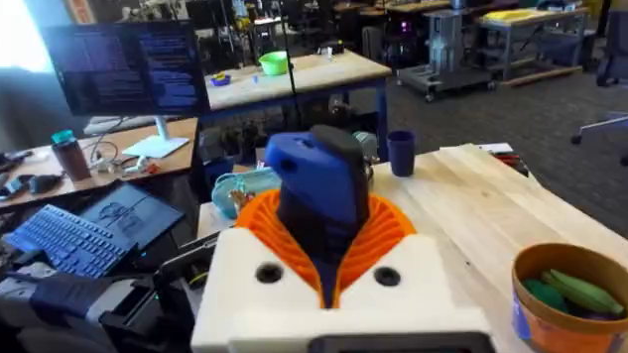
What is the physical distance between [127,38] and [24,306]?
1232mm

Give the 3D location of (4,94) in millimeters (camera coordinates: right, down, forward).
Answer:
(-2269, -601, 2666)

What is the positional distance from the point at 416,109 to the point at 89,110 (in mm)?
2896

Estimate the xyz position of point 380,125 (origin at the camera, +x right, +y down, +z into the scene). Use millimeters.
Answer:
(428, -330, 2331)

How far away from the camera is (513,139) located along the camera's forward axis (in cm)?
282.3

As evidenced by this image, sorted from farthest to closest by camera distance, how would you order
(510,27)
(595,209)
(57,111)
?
(510,27) → (57,111) → (595,209)

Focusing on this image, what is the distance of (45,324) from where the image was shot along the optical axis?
1.417 feet

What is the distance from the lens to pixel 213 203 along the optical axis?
881 millimetres

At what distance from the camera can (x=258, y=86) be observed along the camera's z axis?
231.5 centimetres

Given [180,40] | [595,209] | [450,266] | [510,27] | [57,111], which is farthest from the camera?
[510,27]

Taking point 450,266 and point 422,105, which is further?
point 422,105

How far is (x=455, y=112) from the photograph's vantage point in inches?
134.47

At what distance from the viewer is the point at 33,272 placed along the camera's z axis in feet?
1.517

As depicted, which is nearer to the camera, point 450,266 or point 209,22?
point 450,266

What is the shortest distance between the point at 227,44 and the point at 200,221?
334.7cm

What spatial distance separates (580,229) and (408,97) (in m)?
3.420

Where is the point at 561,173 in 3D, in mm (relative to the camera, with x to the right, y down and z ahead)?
(1615, -23, 2354)

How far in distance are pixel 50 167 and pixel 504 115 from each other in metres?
3.325

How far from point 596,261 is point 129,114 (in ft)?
5.231

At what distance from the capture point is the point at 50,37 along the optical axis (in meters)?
1.429

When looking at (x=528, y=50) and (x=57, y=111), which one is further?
(x=528, y=50)

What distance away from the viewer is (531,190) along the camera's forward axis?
82.3 centimetres

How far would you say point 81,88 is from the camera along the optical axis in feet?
4.943
